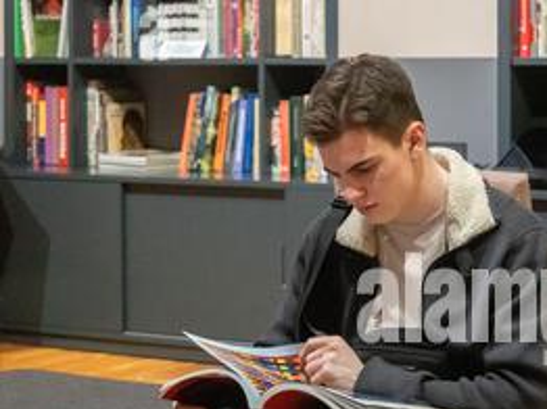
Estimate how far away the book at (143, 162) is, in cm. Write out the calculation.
Edges: (97, 160), (179, 160)
Physical size: about 29.6 cm
Size in the image = 179 - 97 = 82 px
Focal length: about 1840 px
Distance from the camera = focal length * physical size / size in the image = 1840 * 29.6 / 82 = 664.2 cm
